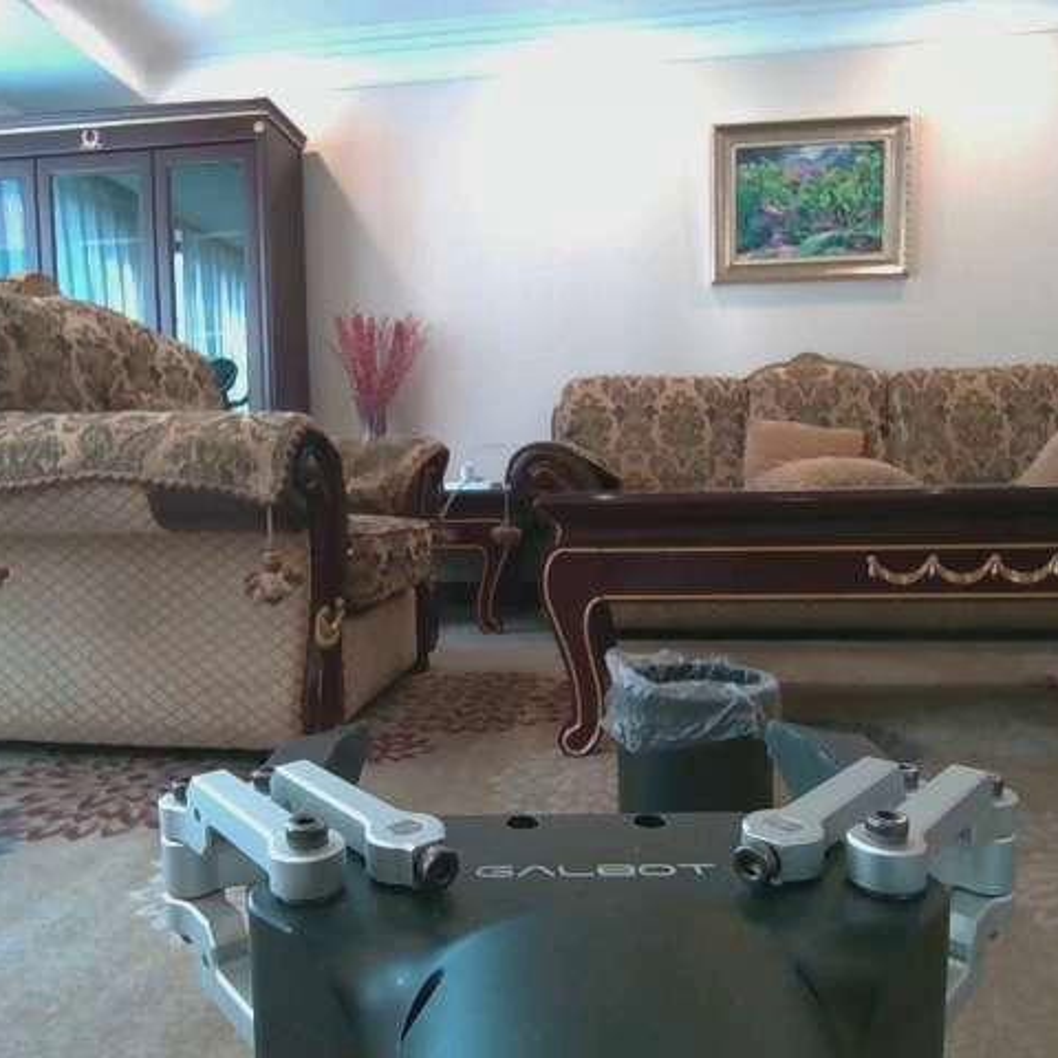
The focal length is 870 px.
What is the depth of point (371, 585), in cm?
185.6
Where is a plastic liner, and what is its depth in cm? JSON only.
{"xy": [666, 699], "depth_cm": 113.7}
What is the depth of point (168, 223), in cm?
359.4
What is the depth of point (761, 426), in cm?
339.7
